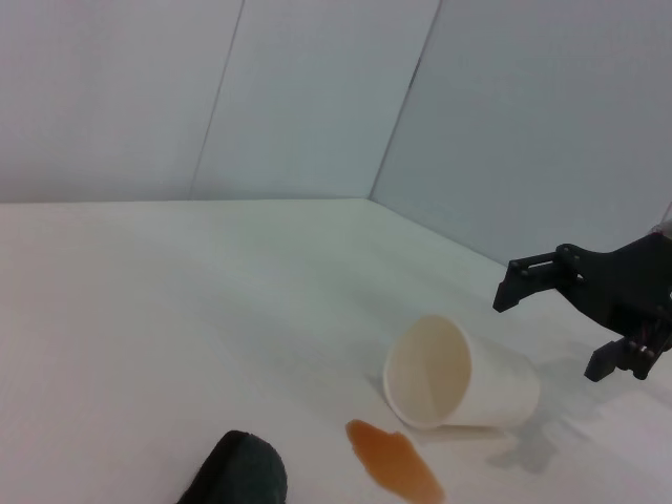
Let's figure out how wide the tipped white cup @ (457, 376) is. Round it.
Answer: Around 6 centimeters
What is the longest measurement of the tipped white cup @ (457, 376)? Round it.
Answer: Around 10 centimeters
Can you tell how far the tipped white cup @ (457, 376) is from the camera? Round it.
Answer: Around 40 centimeters
